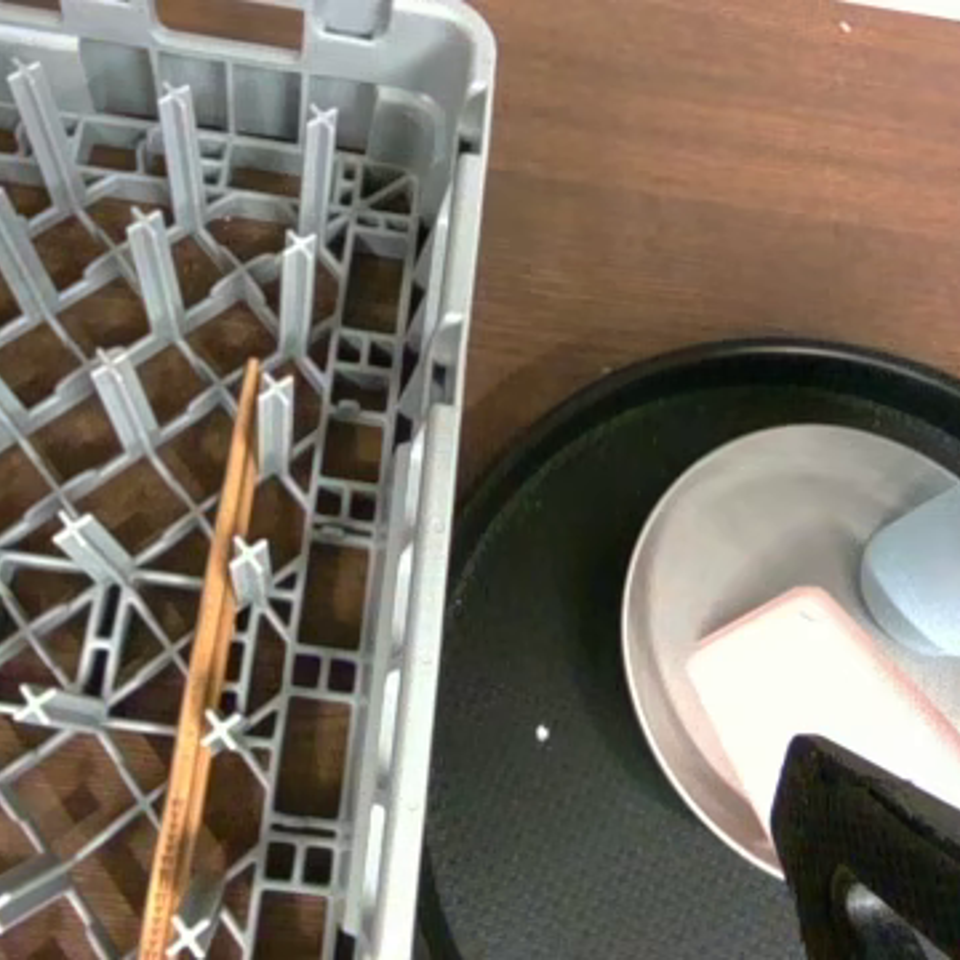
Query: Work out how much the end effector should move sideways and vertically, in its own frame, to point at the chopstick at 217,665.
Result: 5.2 centimetres left and 12.7 centimetres down
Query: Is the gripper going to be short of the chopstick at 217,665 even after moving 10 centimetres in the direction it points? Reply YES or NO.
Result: YES
